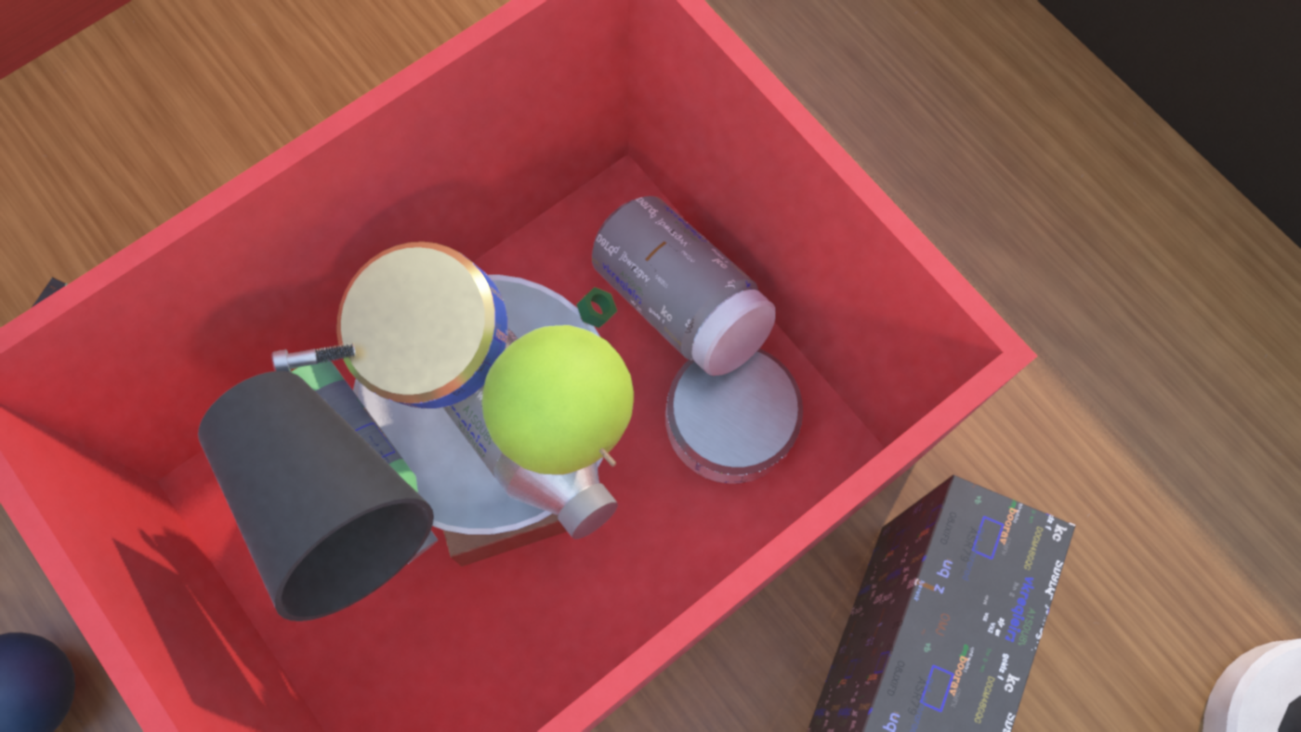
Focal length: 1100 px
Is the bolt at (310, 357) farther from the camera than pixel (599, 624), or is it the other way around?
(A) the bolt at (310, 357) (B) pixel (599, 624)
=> B
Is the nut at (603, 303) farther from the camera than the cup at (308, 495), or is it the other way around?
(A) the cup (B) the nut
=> B
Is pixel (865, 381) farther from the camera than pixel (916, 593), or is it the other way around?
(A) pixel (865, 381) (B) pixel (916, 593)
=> A
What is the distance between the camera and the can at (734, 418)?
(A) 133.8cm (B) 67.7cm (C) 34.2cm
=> B
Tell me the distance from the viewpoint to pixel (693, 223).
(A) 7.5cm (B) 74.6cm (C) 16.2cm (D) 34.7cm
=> B
